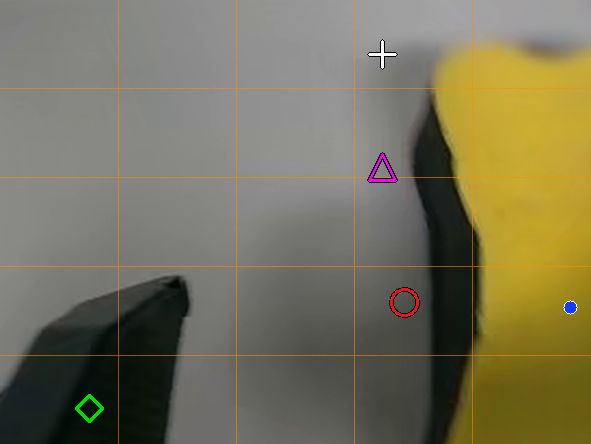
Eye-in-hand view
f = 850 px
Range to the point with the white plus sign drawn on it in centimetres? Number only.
13
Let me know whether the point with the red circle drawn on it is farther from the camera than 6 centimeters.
yes
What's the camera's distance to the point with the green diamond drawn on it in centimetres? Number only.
7
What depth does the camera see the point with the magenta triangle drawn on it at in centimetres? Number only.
12
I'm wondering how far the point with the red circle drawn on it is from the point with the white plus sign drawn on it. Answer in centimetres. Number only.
4
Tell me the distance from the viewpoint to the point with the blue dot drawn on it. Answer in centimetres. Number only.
10
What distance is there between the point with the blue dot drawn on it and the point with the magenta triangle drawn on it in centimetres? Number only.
4
